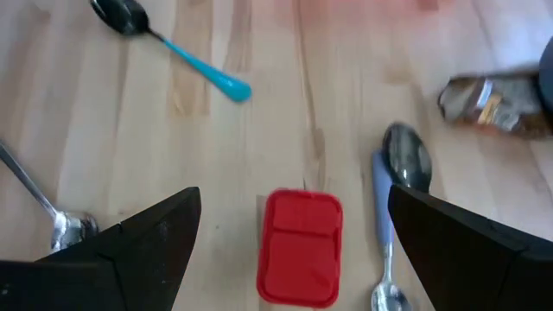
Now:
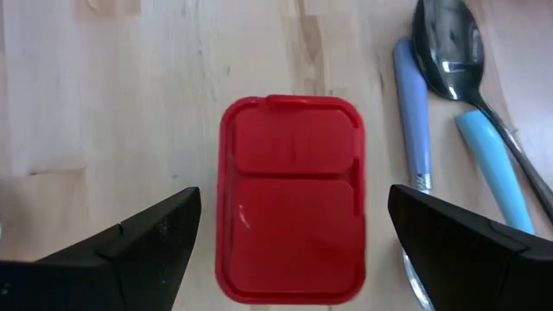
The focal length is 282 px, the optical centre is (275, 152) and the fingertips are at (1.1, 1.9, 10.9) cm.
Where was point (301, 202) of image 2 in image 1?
[306, 248]
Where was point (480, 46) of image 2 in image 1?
[428, 161]
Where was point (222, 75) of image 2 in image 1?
[256, 160]
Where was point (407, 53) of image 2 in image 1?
[380, 161]
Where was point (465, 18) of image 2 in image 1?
[416, 144]
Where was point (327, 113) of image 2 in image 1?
[324, 203]
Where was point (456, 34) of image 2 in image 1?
[411, 153]
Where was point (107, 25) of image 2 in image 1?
[186, 121]
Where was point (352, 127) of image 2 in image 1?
[336, 211]
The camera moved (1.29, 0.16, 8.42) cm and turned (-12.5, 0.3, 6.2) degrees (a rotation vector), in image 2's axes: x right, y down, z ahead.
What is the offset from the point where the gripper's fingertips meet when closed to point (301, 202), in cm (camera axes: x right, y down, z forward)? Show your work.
In image 1: (306, 248)
Lens distortion: small
Without the rotation = (306, 248) rotated by (12.5, -0.3, -6.2) degrees = (310, 180)
Parallax in y = 180 - 202 = -22 px
Pixels from centre = 180 - 152 = 28 px
Depth = (focal length · move down - pixels from centre · move ahead) / parallax = (282 · 0.16 - 28 · 8.42) / (-22) = (45.12 - 235.76) / (-22) = -190.64 / (-22) = 8.7 cm
Right of the camera = (x - centre x) · depth / focal length = (301 - 275) · 8.7 / 282 = 0.8 cm
Down from the camera = (y - centre y) · depth / focal length = (202 - 152) · 8.7 / 282 = 1.5 cm
From the fingertips = (right, down, depth) - fingertips = (0.8, 1.5, 8.7) - (1.1, 1.9, 10.9) = (-0.3, -0.4, -2.2) cm
Between the fingers? maybe
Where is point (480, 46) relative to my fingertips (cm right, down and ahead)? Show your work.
In image 1: (428, 161)
Lens distortion: small
Without the rotation = (428, 161) rotated by (12.5, -0.3, -6.2) degrees = (426, 82)
Parallax in x = 426 - 480 = -54 px
Pixels from centre = 426 - 275 = 151 px
Depth = (focal length · move right - pixels from centre · move ahead) / parallax = (282 · 1.29 - 151 · 8.42) / (-54) = (363.78 - 1271.42) / (-54) = -907.64 / (-54) = 16.8 cm
Right of the camera ≈ 12.4 cm
Down from the camera ≈ -6.4 cm
From the fingertips = (right, down, depth) - fingertips = (12.4, -6.4, 16.8) - (1.1, 1.9, 10.9) = (11.3, -8.3, 5.9) cm
Between the fingers? no
